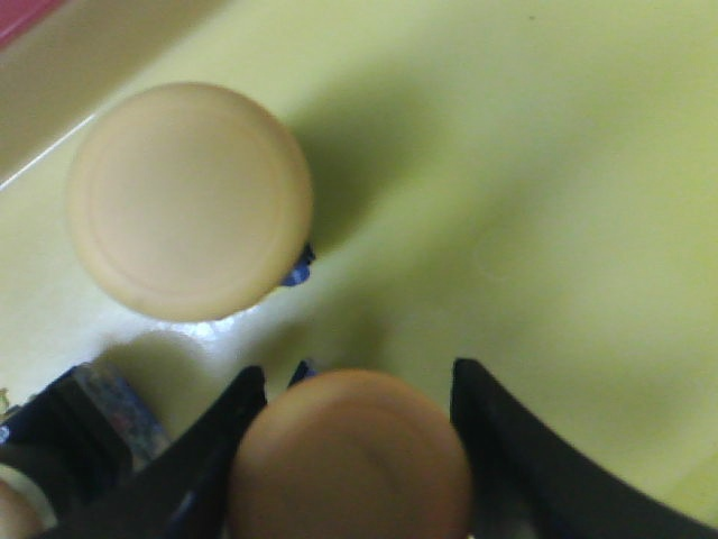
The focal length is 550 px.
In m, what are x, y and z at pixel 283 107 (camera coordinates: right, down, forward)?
(-0.021, -0.044, 0.164)

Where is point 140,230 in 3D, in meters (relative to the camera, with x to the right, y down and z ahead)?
(-0.033, -0.004, 0.086)

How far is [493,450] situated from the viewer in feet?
0.276

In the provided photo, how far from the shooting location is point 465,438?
0.097 metres

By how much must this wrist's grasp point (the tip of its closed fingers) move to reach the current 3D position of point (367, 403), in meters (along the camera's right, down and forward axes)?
(-0.001, -0.008, -0.027)

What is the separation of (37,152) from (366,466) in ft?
0.429

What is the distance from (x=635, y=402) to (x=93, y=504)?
0.157 meters

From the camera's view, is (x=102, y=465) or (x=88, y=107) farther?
(x=88, y=107)

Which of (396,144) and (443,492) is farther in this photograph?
(396,144)

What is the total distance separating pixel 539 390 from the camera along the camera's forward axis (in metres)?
0.169

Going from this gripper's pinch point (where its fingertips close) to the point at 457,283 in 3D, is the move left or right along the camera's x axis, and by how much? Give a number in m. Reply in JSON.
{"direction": "right", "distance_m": 0.028}

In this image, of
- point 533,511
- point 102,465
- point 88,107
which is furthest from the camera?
point 88,107

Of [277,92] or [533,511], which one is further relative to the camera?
[277,92]

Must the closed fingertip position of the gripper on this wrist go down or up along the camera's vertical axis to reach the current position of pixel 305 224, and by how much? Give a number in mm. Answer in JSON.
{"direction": "up", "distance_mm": 37}

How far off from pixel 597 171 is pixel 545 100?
0.088 feet

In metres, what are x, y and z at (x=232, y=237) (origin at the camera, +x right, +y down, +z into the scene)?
(-0.019, -0.003, 0.087)

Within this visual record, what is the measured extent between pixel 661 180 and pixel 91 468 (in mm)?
175

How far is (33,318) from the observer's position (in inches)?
6.21

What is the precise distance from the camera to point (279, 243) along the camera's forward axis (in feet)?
0.288

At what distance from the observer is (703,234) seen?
0.568 feet

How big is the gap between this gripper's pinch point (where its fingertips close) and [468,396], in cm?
2.6

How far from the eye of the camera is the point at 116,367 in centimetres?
15.9

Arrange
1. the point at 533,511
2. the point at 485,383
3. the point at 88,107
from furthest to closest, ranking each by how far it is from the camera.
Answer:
the point at 88,107 > the point at 485,383 > the point at 533,511

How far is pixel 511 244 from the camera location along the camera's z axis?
169 mm

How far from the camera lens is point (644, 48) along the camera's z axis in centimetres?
17.2

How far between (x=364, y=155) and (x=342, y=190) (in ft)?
0.040
